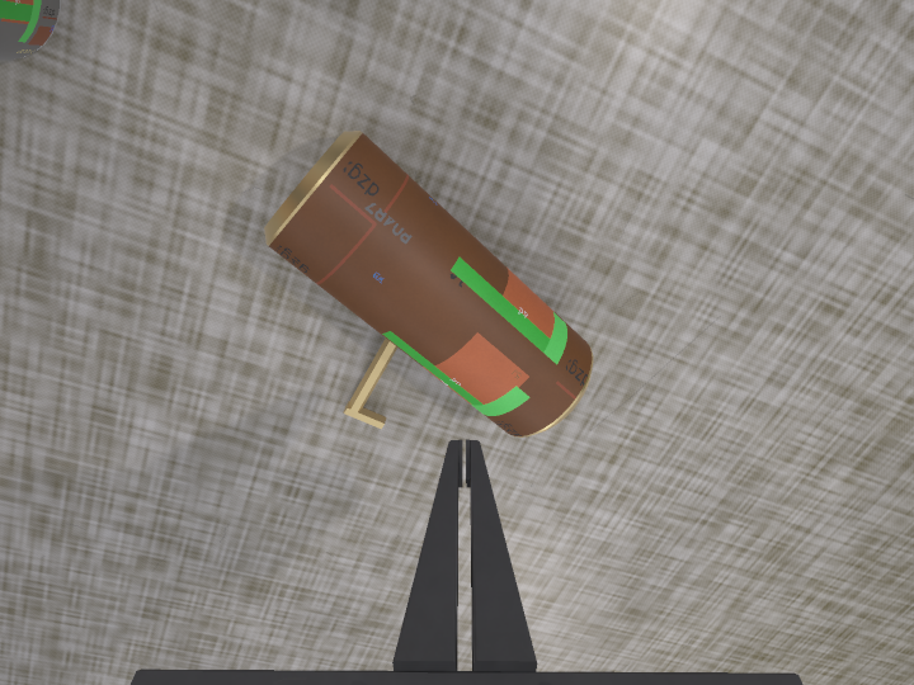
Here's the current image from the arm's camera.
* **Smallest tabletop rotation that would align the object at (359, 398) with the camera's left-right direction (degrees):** 60
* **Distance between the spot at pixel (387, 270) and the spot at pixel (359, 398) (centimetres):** 9.5
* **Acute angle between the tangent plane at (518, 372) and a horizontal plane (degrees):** 9
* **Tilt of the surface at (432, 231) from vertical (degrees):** 39
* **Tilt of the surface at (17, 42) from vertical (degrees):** 0
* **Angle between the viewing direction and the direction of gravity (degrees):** 27
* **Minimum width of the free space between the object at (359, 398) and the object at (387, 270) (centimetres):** 1.2
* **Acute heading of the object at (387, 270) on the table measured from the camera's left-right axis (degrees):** 44
